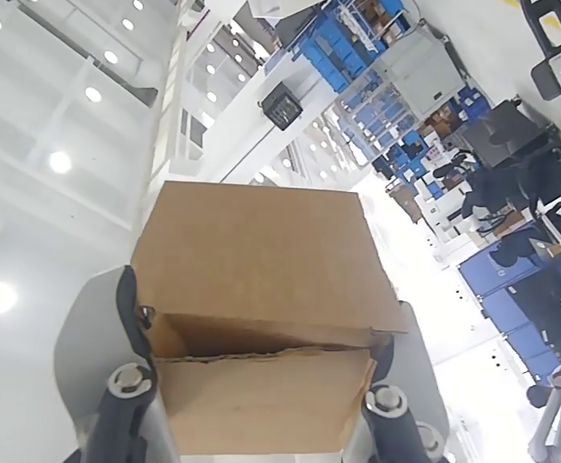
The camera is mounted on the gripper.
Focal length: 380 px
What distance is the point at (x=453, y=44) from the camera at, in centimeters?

581.7

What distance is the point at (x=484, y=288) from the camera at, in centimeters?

666.9

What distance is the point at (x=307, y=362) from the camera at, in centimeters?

10.6

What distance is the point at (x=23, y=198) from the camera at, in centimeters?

640.7

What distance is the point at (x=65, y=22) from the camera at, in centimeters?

815.9

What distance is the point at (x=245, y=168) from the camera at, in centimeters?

850.1

